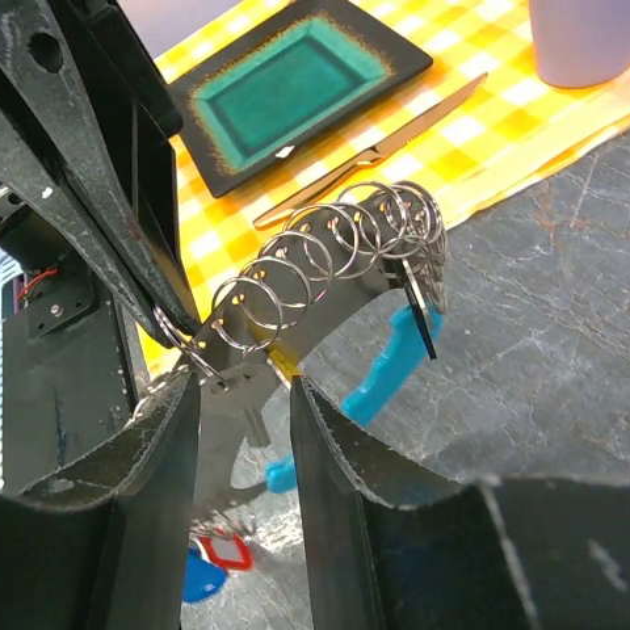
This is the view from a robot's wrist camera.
Question: How much farther forward along the gripper's axis is the table knife than the fingertips? I need it in inches. Round it.
Answer: 11 inches

Question: Give the horizontal offset in the image from the fingertips to the table knife. I need it in inches. Round it.
Answer: 5 inches right

